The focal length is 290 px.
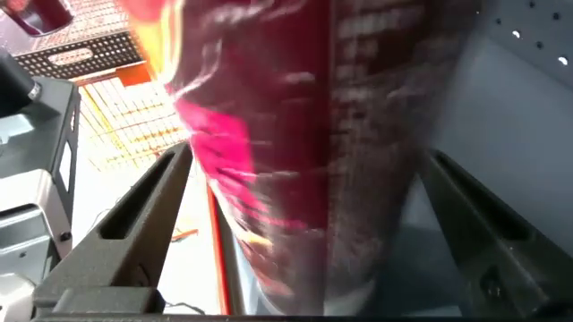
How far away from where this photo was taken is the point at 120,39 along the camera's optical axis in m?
0.536

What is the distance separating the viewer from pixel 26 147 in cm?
36.1

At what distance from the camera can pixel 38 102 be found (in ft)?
1.330

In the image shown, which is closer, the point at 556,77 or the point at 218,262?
the point at 218,262

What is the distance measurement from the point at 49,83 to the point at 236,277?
0.461 m

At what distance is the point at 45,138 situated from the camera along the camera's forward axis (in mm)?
372

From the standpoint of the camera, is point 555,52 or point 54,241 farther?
point 54,241

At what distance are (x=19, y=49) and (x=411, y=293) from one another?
69.4cm

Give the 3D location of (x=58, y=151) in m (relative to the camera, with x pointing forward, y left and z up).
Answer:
(0.364, 0.285, 0.011)

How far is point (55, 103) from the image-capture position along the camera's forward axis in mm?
416

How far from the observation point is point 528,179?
0.622 feet

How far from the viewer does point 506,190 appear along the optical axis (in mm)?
188

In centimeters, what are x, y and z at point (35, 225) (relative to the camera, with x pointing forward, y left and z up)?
(30.8, 26.6, -7.0)

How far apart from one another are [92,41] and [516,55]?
63.0 cm

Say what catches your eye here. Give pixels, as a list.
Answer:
- can [304, 152]

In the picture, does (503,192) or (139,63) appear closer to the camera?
(503,192)

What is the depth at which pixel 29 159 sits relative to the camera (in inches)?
13.68
